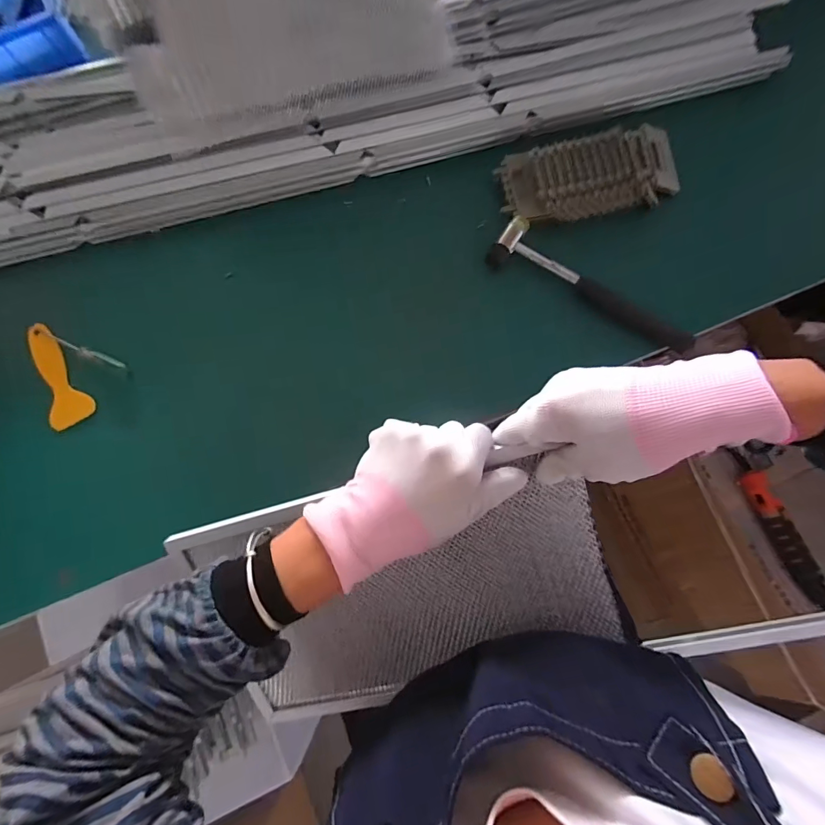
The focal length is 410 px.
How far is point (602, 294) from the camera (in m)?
0.443
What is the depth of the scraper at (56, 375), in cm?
45.2
